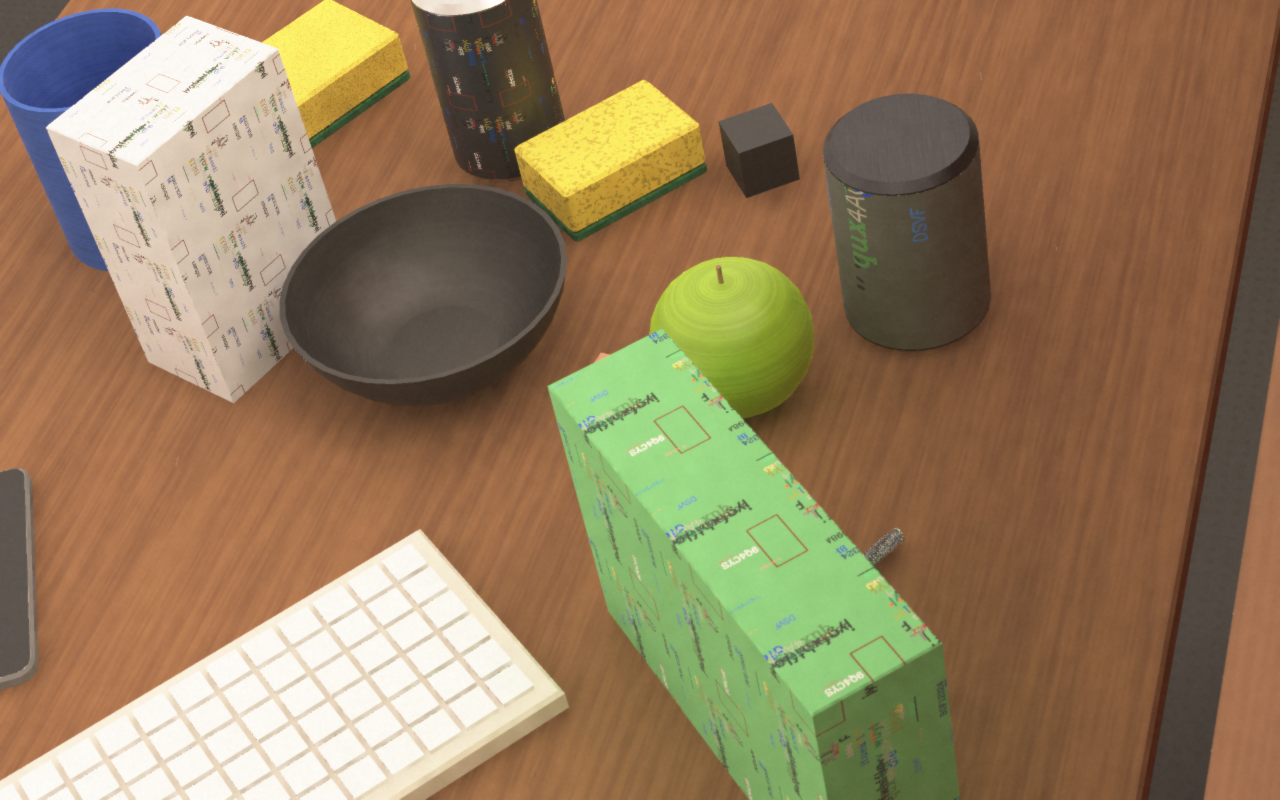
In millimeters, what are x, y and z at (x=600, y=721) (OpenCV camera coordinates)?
(-17, 142, 1015)

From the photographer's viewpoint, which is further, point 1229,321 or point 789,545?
point 1229,321

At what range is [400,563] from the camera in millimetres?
1078

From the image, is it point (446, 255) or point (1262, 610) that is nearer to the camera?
point (1262, 610)

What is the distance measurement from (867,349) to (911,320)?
1.39 inches

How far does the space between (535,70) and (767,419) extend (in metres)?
0.255

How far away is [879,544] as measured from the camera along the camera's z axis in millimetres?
1046

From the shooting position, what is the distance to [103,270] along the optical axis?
1296 millimetres

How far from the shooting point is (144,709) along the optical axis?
3.413 feet

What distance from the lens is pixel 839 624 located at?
840 mm

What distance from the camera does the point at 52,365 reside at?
124.5 centimetres

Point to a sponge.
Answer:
(611,160)

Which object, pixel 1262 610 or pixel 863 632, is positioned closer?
pixel 1262 610

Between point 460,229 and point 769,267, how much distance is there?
19.7 cm

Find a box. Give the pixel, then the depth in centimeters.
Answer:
[198, 198], 112.7 centimeters

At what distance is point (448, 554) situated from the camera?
1100mm

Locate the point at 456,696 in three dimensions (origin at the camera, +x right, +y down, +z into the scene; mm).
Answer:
(-81, 131, 1018)

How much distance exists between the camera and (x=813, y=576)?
0.858 metres

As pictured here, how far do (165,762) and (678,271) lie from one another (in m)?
0.380
